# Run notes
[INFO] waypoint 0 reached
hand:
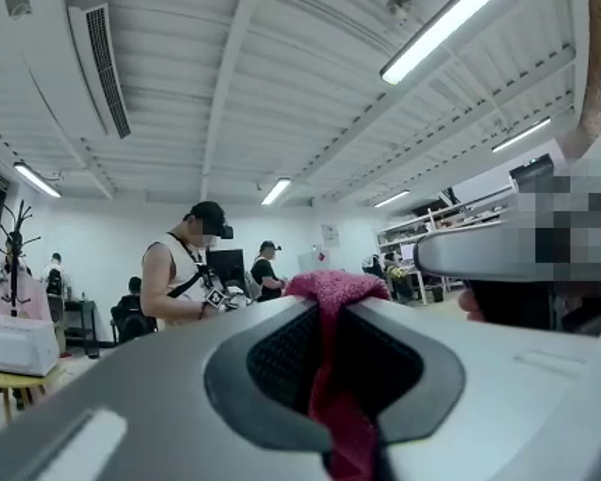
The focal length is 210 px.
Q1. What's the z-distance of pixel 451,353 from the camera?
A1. 2.1in.

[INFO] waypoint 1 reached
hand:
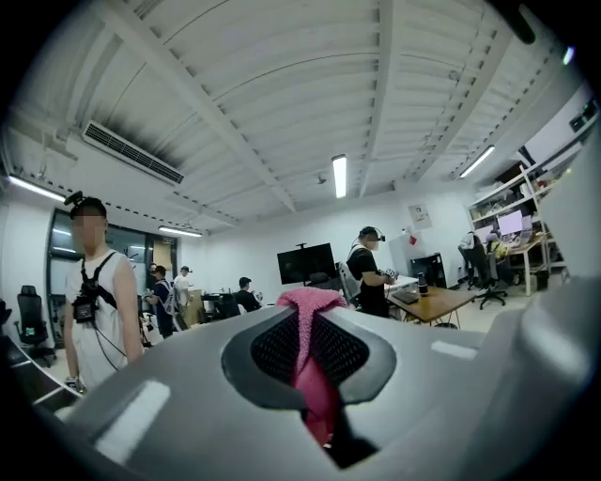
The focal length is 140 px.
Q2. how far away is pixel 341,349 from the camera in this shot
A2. 2.5in.

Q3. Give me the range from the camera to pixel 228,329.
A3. 2.4in.

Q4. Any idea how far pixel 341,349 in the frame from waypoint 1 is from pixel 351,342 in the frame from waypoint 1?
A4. 0.5in.

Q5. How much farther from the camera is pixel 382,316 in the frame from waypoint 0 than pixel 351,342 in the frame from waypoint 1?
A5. 1.0in.

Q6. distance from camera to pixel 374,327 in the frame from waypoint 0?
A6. 3.1in.

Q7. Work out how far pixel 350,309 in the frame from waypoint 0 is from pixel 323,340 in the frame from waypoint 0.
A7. 1.1in.

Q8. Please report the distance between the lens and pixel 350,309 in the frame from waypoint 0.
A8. 3.6in.

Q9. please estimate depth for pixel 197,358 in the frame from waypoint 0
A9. 2.5in.

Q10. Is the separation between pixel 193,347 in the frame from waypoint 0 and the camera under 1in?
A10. Nope.

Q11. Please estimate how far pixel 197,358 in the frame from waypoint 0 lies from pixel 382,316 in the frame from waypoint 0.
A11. 2.6in.

